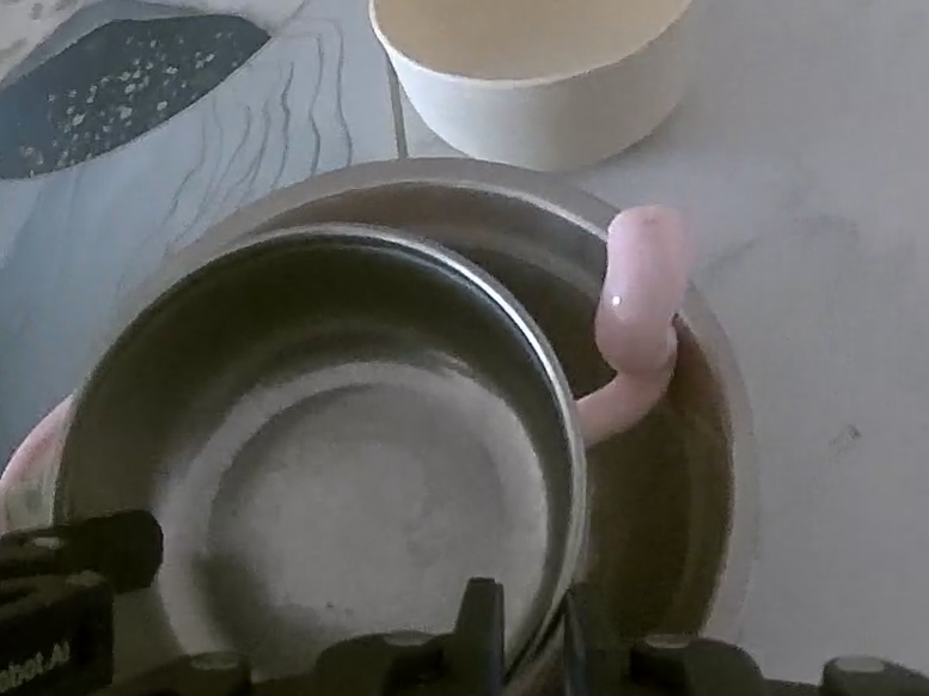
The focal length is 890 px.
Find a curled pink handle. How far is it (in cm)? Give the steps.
Pixel: (648, 260)
Edge pixels: (616, 434), (658, 206)
Size in the image = √((658 − 616)² + (434 − 206)²) = 232 px
True size ≈ 4.7 cm
Distance from the camera = focal length × true size ÷ size in the image = 890 × 4.7 ÷ 232 = 18.0 cm
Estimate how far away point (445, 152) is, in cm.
32.0
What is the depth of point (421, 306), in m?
0.185
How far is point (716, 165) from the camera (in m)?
0.301
